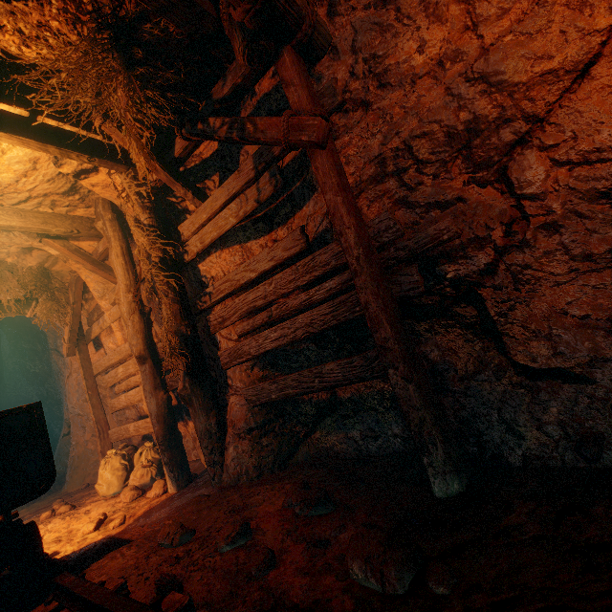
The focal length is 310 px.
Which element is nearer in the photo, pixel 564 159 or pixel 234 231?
pixel 564 159

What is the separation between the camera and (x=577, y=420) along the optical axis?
196cm

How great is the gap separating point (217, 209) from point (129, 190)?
1.26 m

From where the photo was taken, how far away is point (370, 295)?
2326 millimetres

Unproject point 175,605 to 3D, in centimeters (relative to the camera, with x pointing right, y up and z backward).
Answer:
(-70, -161, -164)

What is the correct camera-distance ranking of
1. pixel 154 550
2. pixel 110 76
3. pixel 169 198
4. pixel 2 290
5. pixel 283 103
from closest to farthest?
pixel 154 550, pixel 110 76, pixel 283 103, pixel 169 198, pixel 2 290

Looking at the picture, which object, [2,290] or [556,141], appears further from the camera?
[2,290]

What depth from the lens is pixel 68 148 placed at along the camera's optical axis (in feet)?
10.9

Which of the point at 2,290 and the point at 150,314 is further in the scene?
the point at 2,290

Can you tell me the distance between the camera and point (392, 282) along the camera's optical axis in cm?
249

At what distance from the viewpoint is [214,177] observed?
4211 millimetres

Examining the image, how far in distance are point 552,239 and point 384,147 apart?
4.87 feet

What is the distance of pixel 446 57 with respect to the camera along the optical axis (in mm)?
2406

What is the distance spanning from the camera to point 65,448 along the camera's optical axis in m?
7.92

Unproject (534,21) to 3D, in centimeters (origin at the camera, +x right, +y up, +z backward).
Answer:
(152, 189, -203)

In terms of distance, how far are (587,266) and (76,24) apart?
14.6ft

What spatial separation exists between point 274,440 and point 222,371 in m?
1.14

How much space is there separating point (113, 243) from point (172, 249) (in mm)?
1324

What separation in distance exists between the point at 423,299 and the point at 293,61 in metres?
2.28

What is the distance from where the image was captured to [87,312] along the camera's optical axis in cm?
609

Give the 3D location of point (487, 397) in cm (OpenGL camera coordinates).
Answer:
(136, -69, -230)

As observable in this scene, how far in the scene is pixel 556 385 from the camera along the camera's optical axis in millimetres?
2066

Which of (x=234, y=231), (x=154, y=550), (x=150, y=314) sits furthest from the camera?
(x=150, y=314)
